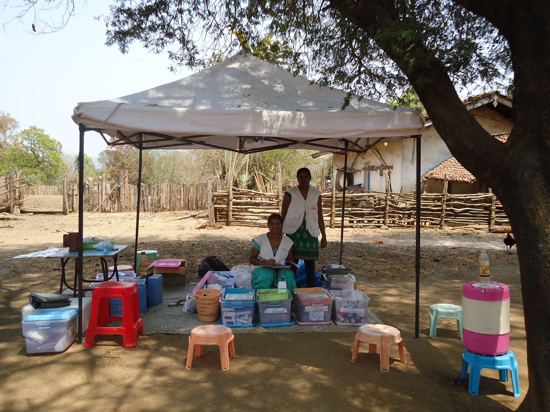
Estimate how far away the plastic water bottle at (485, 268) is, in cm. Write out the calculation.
Edge pixels: (483, 249), (485, 283)
Actual span ≈ 25.2 cm
Span in pixels = √((485 - 483)² + (283 - 249)²) = 34 px
Focal length ≈ 370 px
Depth = focal length · actual span / span in pixels = 370 · 25.2 / 34 = 274.2 cm
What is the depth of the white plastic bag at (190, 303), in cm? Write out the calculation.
Edge pixels: (189, 293), (189, 313)
Actual span ≈ 22.3 cm
Span in pixels = 313 - 293 = 20 px
Depth = focal length · actual span / span in pixels = 370 · 22.3 / 20 = 412.6 cm
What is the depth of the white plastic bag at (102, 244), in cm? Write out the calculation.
Edge pixels: (93, 245), (114, 240)
Actual span ≈ 22.9 cm
Span in pixels = √((114 - 93)² + (245 - 240)²) = 22 px
Depth = focal length · actual span / span in pixels = 370 · 22.9 / 22 = 385.1 cm
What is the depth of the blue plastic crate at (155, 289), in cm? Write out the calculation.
Edge pixels: (154, 274), (154, 305)
Actual span ≈ 37.0 cm
Span in pixels = 305 - 274 = 31 px
Depth = focal length · actual span / span in pixels = 370 · 37.0 / 31 = 441.6 cm
